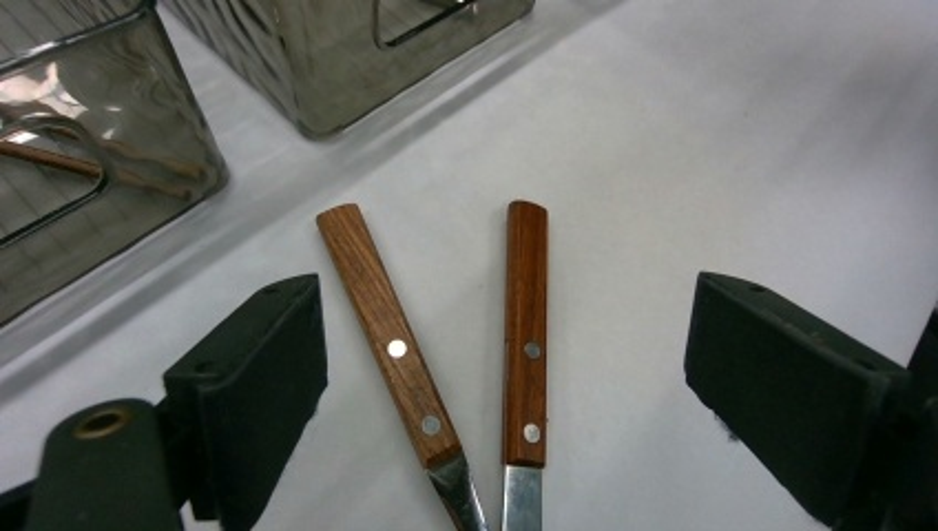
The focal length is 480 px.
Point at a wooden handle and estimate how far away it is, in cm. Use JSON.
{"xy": [434, 439], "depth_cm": 14.5}
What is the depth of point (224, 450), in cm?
6.4
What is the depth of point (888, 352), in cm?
19.6
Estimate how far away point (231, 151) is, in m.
0.196
